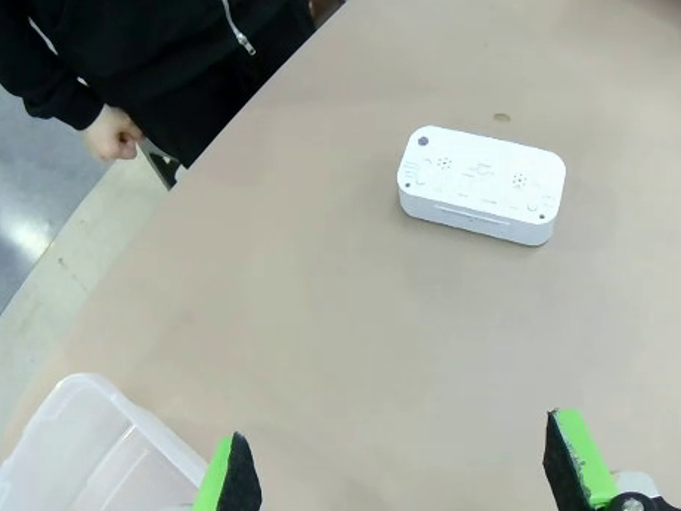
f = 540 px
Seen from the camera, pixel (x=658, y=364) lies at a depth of 38.2 centimeters.
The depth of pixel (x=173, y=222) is 52.7 centimeters.
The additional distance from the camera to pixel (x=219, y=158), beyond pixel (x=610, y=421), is 16.9 centimeters.
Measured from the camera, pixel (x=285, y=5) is 65.4 centimeters away.
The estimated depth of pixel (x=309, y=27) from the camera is 74.6 centimeters.
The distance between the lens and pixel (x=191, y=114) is 70.0 centimeters.
